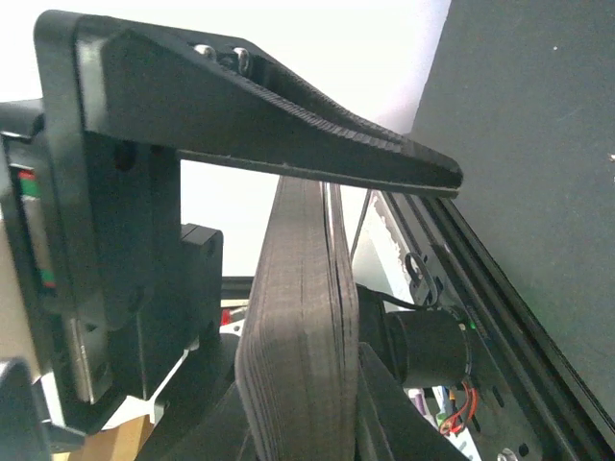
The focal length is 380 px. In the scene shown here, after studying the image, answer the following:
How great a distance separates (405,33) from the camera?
44.4cm

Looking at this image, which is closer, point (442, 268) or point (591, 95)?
point (591, 95)

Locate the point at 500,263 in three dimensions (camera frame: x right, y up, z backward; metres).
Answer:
(0.152, -0.025, -0.288)

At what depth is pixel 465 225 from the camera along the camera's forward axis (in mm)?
337

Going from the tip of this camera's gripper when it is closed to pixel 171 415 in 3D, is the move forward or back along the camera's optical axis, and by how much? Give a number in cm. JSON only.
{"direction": "forward", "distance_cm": 2.7}

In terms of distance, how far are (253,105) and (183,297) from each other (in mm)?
80

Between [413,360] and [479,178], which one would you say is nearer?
[413,360]

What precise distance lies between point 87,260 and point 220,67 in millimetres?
53

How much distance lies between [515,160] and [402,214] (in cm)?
19.9

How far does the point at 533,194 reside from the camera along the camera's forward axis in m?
0.26

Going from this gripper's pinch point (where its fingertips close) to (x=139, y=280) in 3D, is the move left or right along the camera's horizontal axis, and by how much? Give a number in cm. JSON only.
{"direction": "left", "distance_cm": 4.7}

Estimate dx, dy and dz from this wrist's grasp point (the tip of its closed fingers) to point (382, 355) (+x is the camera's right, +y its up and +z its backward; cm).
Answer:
(5.5, -5.8, -17.9)

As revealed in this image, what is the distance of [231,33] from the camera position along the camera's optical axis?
0.43 metres

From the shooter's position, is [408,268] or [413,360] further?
[408,268]

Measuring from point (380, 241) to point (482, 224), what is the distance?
8.93 inches

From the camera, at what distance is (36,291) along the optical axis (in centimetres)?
9.2

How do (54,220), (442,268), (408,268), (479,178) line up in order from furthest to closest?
(408,268) > (442,268) > (479,178) > (54,220)

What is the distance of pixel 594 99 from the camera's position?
21.1cm

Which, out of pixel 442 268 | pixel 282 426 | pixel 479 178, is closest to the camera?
pixel 282 426

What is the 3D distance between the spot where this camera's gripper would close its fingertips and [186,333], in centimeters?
6.5

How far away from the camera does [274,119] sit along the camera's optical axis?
77 mm

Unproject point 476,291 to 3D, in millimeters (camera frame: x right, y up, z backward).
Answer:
(141, -49, -307)

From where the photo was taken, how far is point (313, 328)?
0.191 ft

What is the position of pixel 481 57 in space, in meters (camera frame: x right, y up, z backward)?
(0.151, 0.148, -0.315)

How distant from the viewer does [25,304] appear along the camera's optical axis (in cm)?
9.3

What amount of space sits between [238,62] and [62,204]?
60mm

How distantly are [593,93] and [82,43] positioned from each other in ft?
0.84
